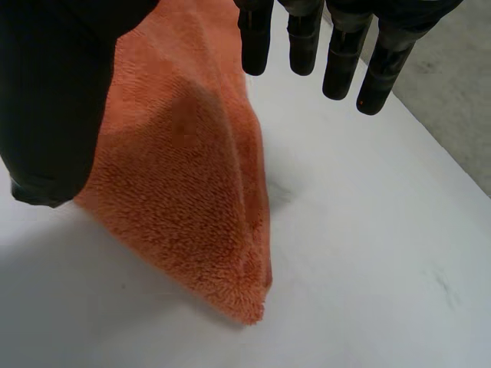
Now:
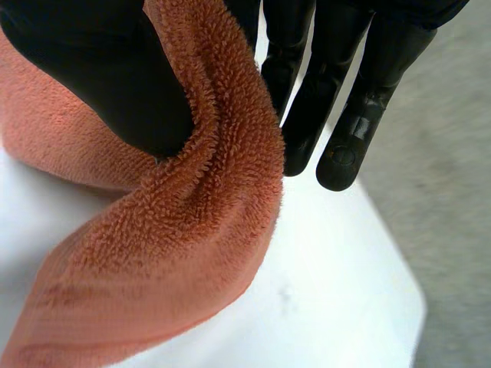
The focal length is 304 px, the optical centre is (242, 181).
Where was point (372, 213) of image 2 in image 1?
[466, 178]
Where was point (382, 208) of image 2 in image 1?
[475, 170]
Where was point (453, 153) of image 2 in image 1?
out of view
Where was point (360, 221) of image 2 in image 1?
[462, 187]
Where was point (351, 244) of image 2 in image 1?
[467, 213]
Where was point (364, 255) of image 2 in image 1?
[482, 223]
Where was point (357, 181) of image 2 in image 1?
[440, 146]
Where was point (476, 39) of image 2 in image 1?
out of view
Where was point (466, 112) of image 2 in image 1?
out of view
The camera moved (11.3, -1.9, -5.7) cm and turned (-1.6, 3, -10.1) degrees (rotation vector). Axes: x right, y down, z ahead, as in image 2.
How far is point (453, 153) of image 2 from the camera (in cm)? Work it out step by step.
Same point in image 1: out of view, so can't triangulate
Depth ≈ 55.5 cm
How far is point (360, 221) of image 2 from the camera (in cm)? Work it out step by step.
Same point in image 1: (462, 187)
Lens distortion: small
Corrected for the turn = (462, 187) rotated by (1.6, -3, 10.1) degrees = (435, 214)
Shift in x = 435 - 360 = 75 px
Pixels from centre = 435 - 242 = 193 px
Depth = (focal length * move right - pixels from centre * move ahead) / shift = (304 * 11.3 - 193 * (-5.7)) / 75 = (3435.2 - (-1100.1)) / 75 = 4535.3 / 75 = 60.5 cm
